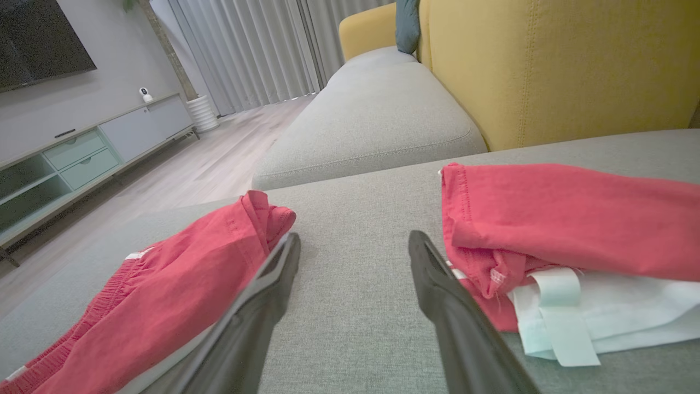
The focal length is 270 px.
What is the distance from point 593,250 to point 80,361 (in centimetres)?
35.6

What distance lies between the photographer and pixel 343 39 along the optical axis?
251.4cm

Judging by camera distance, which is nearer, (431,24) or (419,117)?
(419,117)

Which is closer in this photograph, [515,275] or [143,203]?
[515,275]

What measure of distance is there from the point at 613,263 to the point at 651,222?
4.9cm

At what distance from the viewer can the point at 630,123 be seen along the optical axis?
416mm

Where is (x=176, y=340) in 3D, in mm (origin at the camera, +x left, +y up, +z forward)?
(135, -94, 205)

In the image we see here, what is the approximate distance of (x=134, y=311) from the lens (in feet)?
0.69

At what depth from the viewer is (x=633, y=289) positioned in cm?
15.7

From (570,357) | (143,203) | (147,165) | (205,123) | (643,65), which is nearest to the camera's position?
(570,357)

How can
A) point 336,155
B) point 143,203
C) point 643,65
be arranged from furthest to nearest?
1. point 143,203
2. point 336,155
3. point 643,65

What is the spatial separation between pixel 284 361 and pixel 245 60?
408.5 cm

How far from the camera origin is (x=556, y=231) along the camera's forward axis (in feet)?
0.58

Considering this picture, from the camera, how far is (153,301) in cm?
21.2

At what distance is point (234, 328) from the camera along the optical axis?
0.07 metres

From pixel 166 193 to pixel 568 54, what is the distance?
2.05 metres

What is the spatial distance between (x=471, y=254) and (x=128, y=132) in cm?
282.5

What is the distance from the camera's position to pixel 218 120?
365.5cm

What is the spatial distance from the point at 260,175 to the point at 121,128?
2.25 meters

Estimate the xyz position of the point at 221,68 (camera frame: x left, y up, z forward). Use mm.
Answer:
(1709, 1984, 3503)

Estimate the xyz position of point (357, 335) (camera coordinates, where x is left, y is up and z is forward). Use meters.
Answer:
(-0.005, -0.084, 0.193)

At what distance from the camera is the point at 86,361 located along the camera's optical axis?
0.19 meters

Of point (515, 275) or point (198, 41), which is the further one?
point (198, 41)
